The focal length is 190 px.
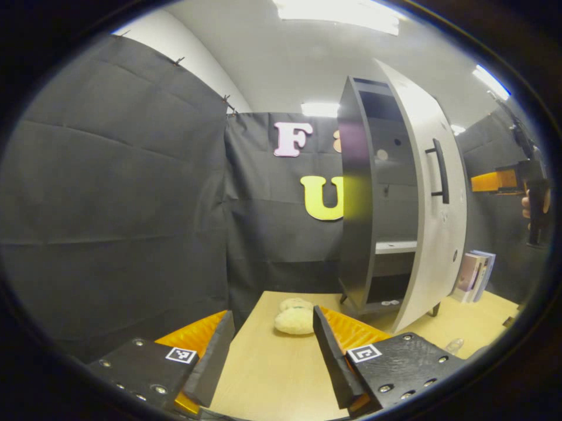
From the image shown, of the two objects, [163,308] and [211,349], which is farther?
[163,308]

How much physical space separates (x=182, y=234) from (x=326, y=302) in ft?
2.47

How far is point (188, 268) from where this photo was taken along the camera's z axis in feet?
2.55

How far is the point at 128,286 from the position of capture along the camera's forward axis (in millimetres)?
442

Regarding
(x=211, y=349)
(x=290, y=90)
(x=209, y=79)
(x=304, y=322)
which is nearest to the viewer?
(x=211, y=349)

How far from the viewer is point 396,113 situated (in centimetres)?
64.1

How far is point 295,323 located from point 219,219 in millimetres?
795

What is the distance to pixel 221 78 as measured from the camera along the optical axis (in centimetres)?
177.9

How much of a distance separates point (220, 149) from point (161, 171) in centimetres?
58.2

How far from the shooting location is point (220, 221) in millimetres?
1091

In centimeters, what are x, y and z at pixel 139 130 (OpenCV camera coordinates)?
(-55.2, -36.6, 51.9)

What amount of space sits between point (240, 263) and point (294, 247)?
340 mm

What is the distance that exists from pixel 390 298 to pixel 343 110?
0.83 metres

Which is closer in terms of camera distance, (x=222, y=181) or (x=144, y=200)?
(x=144, y=200)

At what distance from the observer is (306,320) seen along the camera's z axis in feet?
1.62

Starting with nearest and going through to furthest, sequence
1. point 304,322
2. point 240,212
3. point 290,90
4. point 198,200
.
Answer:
point 304,322
point 198,200
point 240,212
point 290,90

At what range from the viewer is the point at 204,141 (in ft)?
3.24

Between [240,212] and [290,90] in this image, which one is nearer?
[240,212]

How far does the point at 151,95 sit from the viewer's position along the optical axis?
20.65 inches

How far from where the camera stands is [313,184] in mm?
1209

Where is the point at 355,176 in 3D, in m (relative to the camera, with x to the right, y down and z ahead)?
(0.262, -0.135, 0.610)

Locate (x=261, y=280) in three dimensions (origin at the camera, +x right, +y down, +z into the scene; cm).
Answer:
(-11.2, 48.1, 104.6)

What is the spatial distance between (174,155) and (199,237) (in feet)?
1.61
